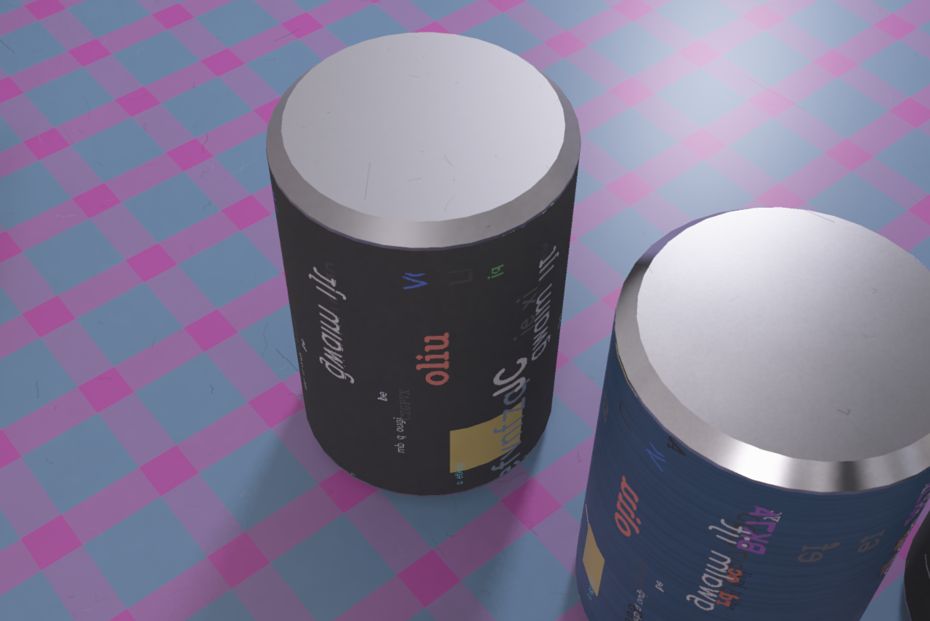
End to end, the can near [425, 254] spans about 12.5 cm.
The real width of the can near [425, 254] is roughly 7.0 cm.
